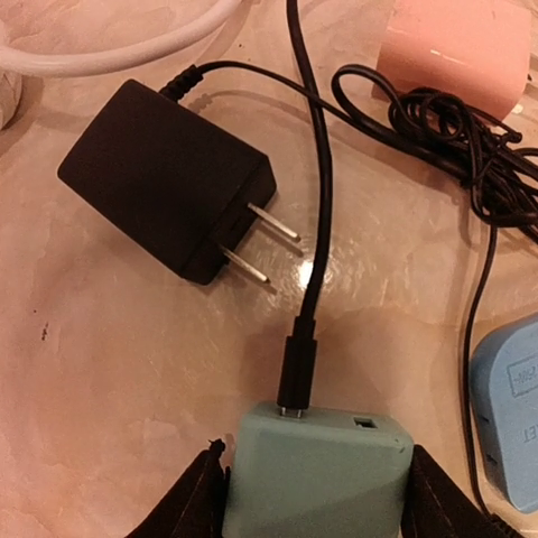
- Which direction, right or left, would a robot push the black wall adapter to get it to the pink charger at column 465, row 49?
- Right.
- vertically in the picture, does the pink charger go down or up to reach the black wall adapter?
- Down.
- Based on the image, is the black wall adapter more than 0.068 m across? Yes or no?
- No.
